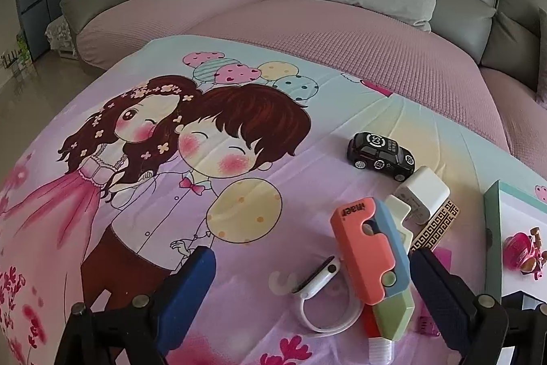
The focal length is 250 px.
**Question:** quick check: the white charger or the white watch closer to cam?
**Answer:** the white watch

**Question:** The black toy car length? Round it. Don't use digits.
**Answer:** seven centimetres

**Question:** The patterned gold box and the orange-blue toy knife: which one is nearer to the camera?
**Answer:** the orange-blue toy knife

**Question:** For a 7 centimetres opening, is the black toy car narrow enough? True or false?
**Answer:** true

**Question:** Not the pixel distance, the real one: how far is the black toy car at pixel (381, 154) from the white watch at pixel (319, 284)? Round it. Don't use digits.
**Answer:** fourteen centimetres

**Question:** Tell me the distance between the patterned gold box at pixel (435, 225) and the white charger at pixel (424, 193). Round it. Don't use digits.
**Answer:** three centimetres

